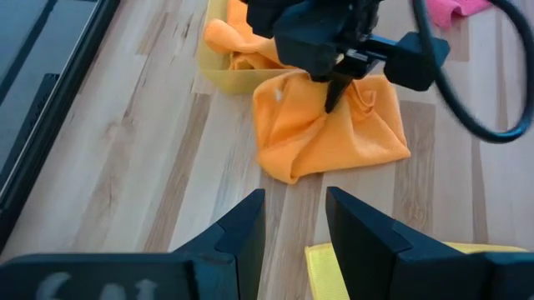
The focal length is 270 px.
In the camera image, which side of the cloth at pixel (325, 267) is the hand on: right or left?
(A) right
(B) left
(B)

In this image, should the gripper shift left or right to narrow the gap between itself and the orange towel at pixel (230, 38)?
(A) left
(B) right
(A)

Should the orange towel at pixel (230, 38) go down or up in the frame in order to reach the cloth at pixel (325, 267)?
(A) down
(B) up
(A)

